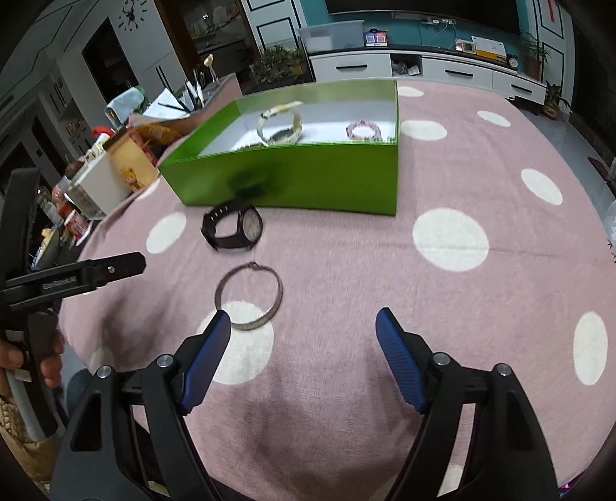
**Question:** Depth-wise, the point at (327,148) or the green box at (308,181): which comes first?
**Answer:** the point at (327,148)

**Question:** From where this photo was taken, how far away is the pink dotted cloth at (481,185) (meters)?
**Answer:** 0.198 metres

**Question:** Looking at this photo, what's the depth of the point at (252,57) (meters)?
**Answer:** 2.784 metres

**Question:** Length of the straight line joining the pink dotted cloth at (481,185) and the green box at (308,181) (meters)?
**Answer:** 0.189 metres

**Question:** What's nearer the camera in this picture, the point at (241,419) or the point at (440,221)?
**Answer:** the point at (241,419)

